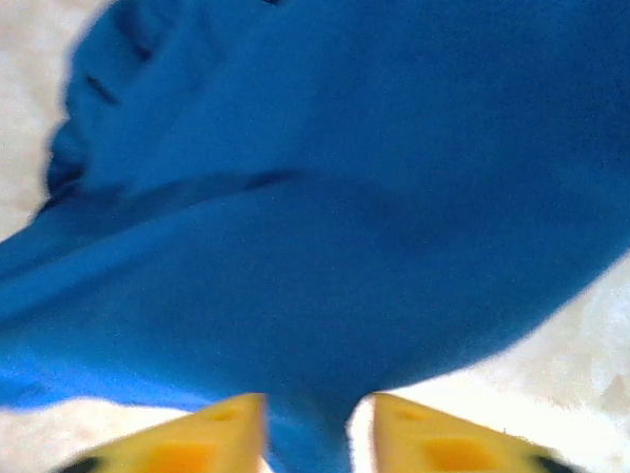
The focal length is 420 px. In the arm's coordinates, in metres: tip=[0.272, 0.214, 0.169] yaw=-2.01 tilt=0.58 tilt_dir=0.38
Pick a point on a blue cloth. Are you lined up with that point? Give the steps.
Blue cloth: at (317, 204)
Where the gripper would land: (388, 345)
Gap right in the image ≈ -0.040 m
Gap up in the image ≈ 0.052 m
Image right, in the arm's axes = (cos(yaw), sin(yaw)) = (cos(-2.01), sin(-2.01)) = (-0.425, -0.905)
Image up, in the arm's axes = (-sin(yaw), cos(yaw)) = (0.905, -0.425)
Move = gap right * image right + gap up * image up = -0.040 * (-0.425, -0.905) + 0.052 * (0.905, -0.425) = (0.064, 0.014) m
New position = tip + move = (0.272, 0.214) + (0.064, 0.014) = (0.336, 0.228) m
Length of the move = sqrt(0.064^2 + 0.014^2) = 0.066 m
Lined up (within 0.02 m)? 0.066 >= 0.02, so no
